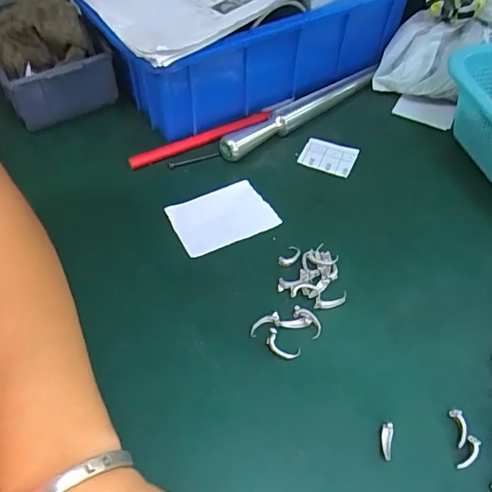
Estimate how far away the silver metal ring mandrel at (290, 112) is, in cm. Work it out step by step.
Endpoints: (220, 153), (373, 73)
Actual span ≈ 16.0 cm
Apparent span = √((373 - 220)² + (153 - 73)²) = 173 px
Focal length ≈ 460 px
Distance = focal length · actual span / apparent span = 460 · 16.0 / 173 = 42.5 cm
